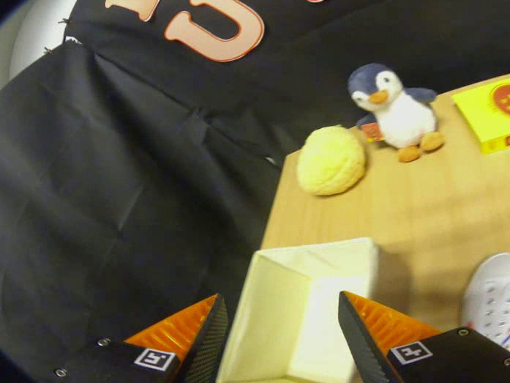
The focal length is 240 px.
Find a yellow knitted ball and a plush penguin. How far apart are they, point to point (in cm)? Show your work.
Yellow knitted ball: at (332, 159), depth ≈ 47.5 cm
Plush penguin: at (397, 104), depth ≈ 38.6 cm
Gap in the image plane ≈ 16.5 cm
Depth gap = 47.5 − 38.6 = 8.9 cm
Straight-line distance = √(gap in the image plane² + depth gap²) = √(16.5² + 8.9²) = 18.7 cm
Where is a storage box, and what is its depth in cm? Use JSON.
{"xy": [287, 370], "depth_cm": 33.4}
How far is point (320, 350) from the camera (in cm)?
33.3
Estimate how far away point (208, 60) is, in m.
0.67
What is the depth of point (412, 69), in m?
0.50
